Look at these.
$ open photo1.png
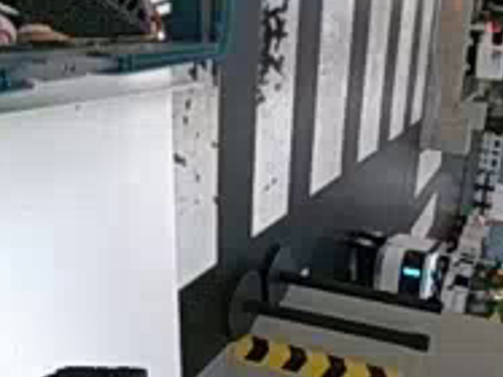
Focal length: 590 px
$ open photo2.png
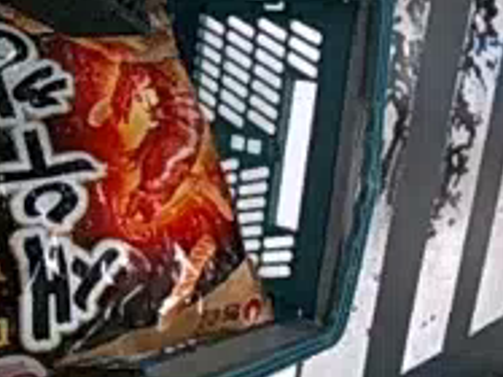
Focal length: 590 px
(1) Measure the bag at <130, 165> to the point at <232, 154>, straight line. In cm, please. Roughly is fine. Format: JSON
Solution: {"value_cm": 11}
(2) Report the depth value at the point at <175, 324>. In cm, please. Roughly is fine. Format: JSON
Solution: {"value_cm": 29}
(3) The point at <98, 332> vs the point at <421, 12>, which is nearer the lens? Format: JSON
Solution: {"value": "point at <98, 332>"}
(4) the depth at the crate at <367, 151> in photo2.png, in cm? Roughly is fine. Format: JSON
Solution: {"value_cm": 31}
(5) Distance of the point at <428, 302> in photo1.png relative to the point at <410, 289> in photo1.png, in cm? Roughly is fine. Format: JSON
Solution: {"value_cm": 140}
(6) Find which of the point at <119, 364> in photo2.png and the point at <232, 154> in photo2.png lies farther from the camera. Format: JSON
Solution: {"value": "point at <232, 154> in photo2.png"}
